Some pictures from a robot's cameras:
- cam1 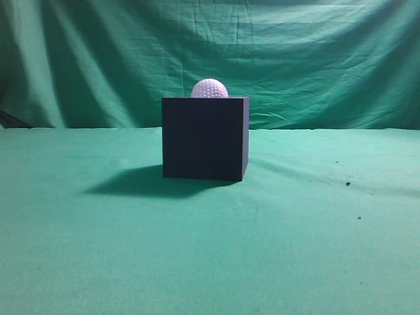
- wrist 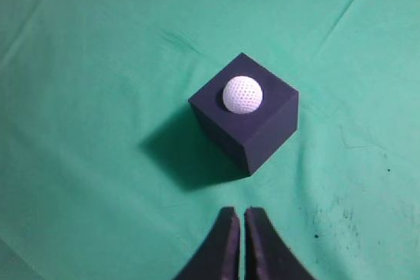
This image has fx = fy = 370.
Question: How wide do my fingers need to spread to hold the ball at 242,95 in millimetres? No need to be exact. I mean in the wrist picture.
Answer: 40

